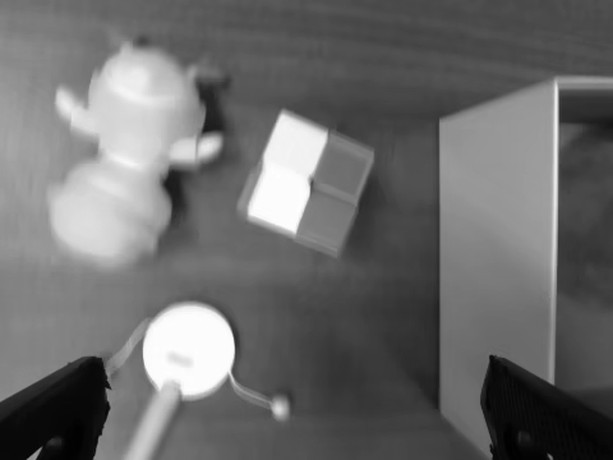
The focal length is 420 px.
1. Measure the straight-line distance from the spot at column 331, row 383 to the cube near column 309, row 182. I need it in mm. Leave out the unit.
135
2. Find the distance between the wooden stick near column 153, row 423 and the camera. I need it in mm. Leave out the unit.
222
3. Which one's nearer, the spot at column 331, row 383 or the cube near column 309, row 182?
cube near column 309, row 182
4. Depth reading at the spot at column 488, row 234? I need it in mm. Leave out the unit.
214
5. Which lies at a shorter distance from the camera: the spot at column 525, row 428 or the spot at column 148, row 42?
spot at column 525, row 428
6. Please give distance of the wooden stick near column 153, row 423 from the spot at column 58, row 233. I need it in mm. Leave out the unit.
114
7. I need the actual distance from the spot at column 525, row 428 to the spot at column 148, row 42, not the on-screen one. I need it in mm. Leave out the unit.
237
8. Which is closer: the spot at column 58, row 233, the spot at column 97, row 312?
spot at column 58, row 233
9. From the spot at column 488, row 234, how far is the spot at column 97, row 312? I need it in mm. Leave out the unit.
214
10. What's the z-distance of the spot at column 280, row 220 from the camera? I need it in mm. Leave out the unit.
193
